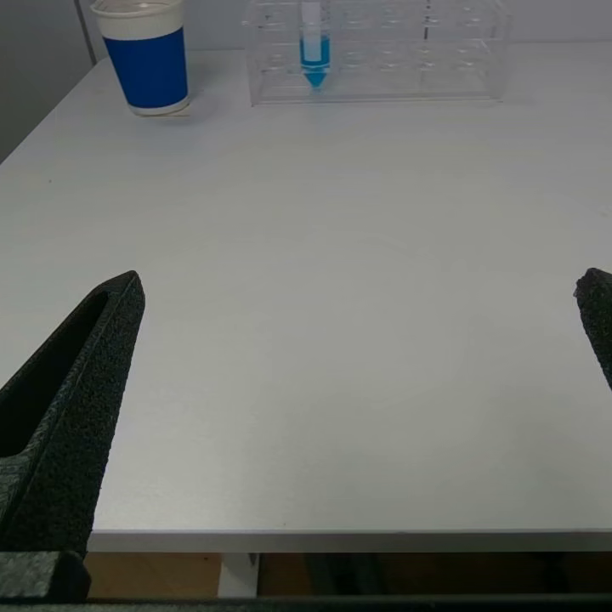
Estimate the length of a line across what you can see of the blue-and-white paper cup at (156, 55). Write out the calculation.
Physical size ≈ 6.6 cm
Edges: (111, 58), (184, 54)
Apparent size = √((184 - 111)² + (58 - 54)²) = 73 px
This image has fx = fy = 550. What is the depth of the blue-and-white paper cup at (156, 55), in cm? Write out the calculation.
Distance = focal length × physical size / apparent size = 550 × 6.6 / 73 = 49.7 cm
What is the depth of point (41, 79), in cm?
75.2
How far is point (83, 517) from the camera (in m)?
0.087
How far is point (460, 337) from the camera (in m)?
0.295
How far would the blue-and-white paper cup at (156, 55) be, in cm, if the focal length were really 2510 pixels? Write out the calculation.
Distance = focal length × physical size / apparent size = 2510 × 6.6 / 73 = 226.9 cm
